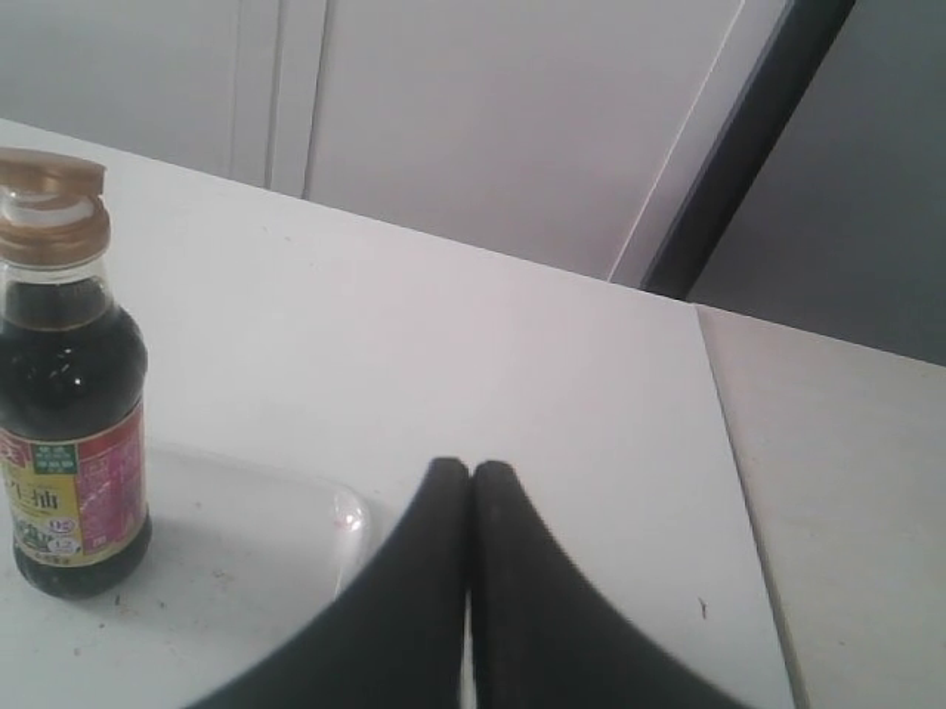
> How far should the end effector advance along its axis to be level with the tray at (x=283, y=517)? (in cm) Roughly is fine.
29 cm
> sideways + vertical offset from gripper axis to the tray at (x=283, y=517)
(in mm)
114 mm left, then 206 mm down
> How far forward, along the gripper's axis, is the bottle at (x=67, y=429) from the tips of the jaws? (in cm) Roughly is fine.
18 cm
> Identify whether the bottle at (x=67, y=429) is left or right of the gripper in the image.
left
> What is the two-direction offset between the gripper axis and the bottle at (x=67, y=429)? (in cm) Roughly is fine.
17 cm left, then 8 cm down
